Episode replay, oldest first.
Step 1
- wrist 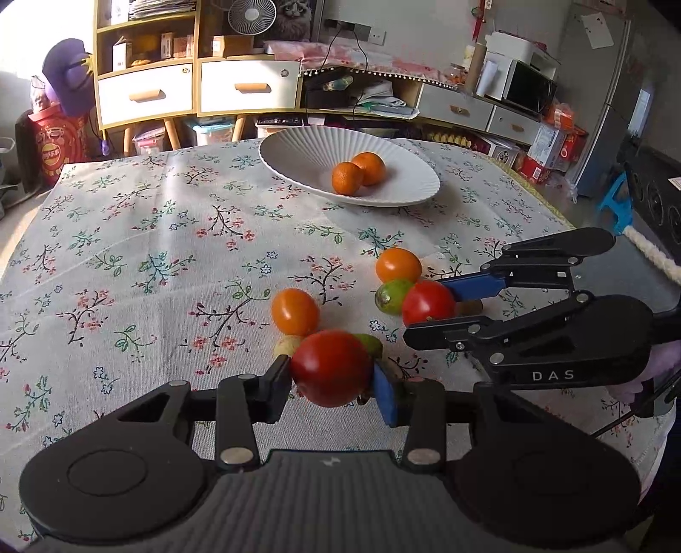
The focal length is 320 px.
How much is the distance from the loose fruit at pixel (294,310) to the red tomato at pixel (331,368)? 68 mm
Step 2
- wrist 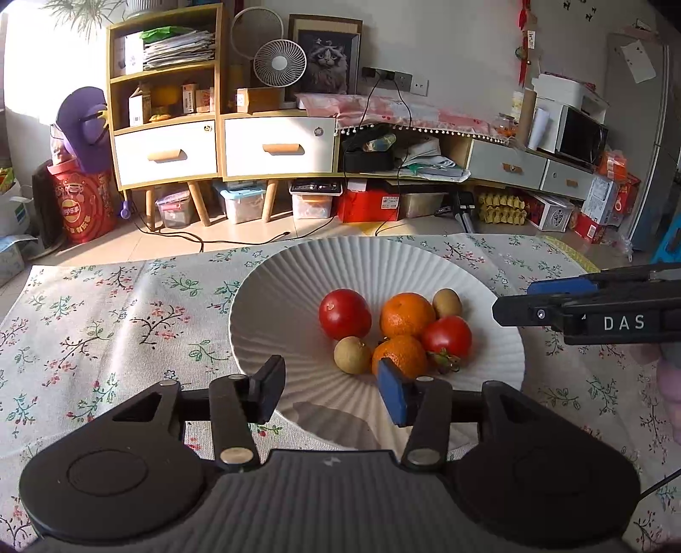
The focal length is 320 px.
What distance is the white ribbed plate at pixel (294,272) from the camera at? 255 mm
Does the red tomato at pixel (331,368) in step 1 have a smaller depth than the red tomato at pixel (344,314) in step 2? Yes
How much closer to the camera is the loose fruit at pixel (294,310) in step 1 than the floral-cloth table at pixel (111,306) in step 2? 53 mm
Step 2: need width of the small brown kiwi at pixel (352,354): 24 mm
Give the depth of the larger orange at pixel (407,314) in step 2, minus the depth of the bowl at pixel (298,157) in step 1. -139 mm
